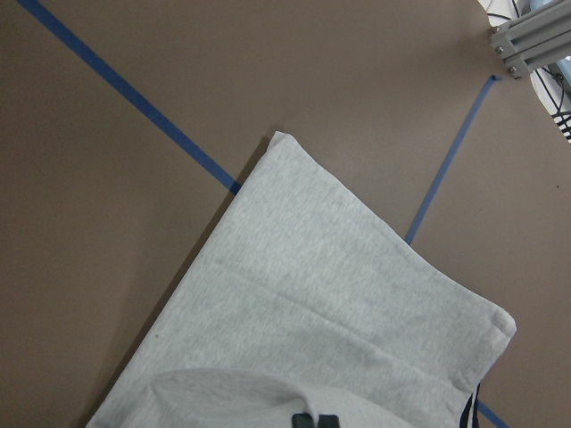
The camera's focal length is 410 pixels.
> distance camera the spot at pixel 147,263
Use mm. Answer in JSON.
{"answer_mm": 300}
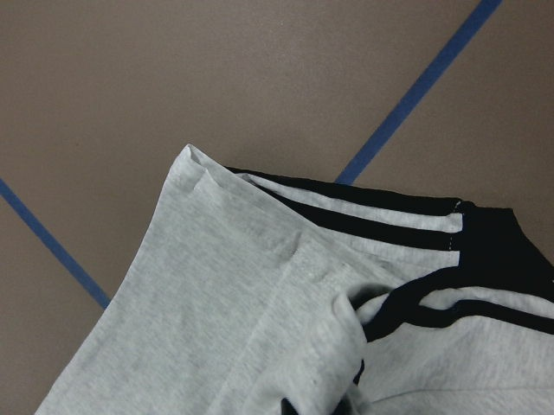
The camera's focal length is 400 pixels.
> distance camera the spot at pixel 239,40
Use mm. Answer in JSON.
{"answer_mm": 285}
